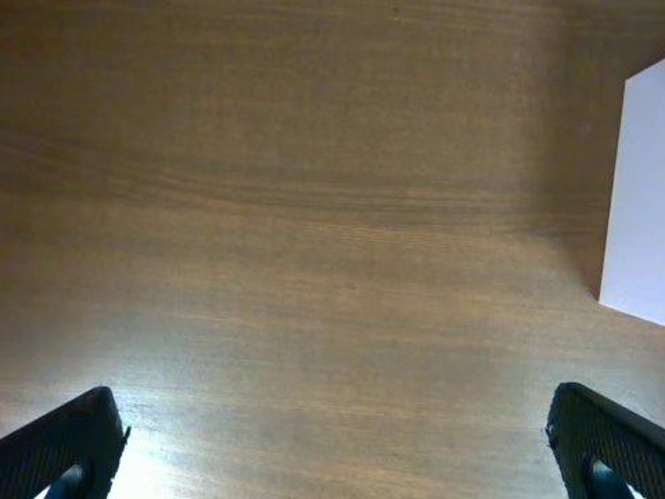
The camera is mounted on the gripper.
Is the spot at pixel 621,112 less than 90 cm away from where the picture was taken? yep
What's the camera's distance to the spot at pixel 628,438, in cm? In this image, the depth of the spot at pixel 628,438 is roughly 7.0 cm.
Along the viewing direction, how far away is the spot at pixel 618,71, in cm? The spot at pixel 618,71 appears at a camera distance of 37.0 cm.
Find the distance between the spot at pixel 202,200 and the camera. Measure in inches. The spot at pixel 202,200 has a depth from the camera of 16.1 in.
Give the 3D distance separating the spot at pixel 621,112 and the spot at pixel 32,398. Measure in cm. The actual distance between the spot at pixel 621,112 and the spot at pixel 32,398 is close to 59.3 cm.
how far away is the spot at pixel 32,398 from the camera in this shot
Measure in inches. Seen from the camera, the spot at pixel 32,398 lies at a depth of 17.0 in.
